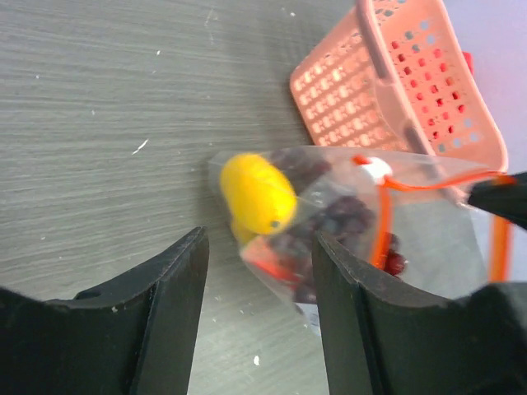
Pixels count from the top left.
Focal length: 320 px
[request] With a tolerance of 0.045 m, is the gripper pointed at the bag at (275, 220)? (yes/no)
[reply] No.
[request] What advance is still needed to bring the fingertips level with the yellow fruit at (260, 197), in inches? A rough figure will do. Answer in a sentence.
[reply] Depth-wise, along the approach, the yellow fruit at (260, 197) lies in front of the fingers by 4 in.
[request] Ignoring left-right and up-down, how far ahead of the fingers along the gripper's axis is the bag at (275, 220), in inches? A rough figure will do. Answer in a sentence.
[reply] To be level with the bag at (275, 220), the gripper must still advance 3 in.
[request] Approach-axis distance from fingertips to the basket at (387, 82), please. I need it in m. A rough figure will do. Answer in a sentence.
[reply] The basket at (387, 82) lies ahead of the gripper tips, along the gripper axis, by 0.23 m.
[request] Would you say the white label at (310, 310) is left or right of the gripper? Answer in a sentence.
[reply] Measured against the claw, the white label at (310, 310) lies right.
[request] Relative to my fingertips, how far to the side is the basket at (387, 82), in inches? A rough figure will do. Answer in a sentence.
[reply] The lateral shift required before the jaws line up with the basket at (387, 82) is 5 in right.
